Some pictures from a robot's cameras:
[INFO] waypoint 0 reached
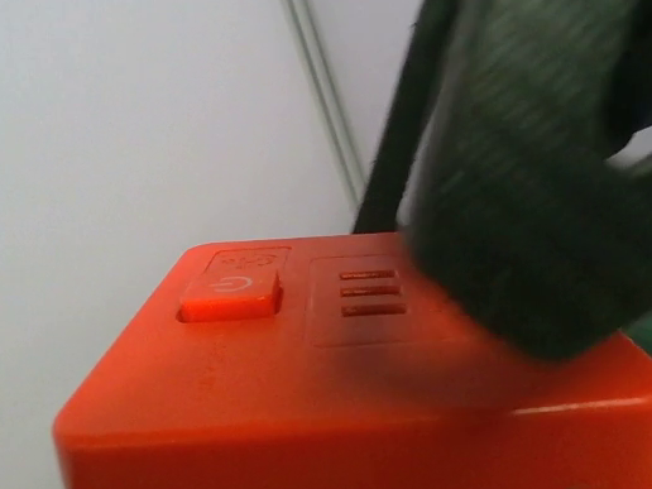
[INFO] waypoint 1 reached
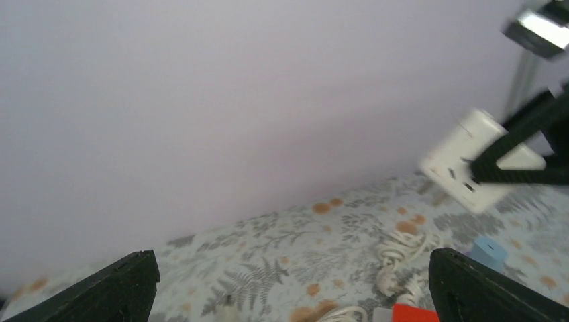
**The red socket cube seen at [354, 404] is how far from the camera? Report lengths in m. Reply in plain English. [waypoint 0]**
0.048 m from the camera.

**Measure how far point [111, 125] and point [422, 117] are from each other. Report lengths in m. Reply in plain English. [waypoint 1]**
Estimated: 0.638 m.

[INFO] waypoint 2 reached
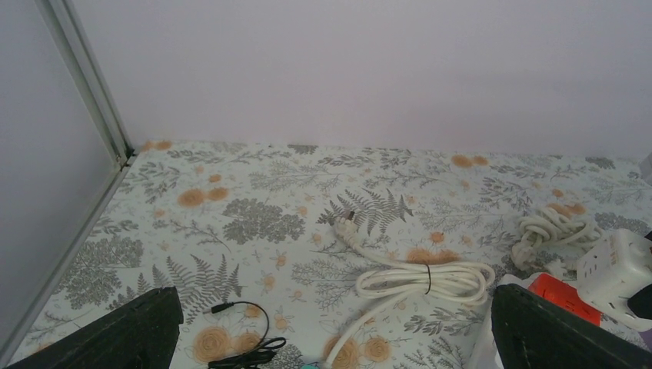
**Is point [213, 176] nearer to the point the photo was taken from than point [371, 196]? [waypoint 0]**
no

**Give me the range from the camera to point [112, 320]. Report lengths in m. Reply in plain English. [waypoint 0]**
Close to 0.577 m.

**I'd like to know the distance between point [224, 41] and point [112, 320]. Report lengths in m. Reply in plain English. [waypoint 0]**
Somewhere around 0.356 m.

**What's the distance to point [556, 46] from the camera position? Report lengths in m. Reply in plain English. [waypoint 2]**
0.524 m or so.

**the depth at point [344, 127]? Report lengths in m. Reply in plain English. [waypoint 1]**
Approximately 0.618 m.

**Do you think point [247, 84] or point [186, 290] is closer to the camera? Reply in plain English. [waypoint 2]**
Closer: point [186, 290]

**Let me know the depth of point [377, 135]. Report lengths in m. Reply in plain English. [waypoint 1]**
The depth is 0.656 m.

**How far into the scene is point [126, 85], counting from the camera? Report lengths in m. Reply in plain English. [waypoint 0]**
It's 0.585 m away.

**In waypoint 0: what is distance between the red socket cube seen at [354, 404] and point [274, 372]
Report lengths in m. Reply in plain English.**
Around 0.010 m, point to point.

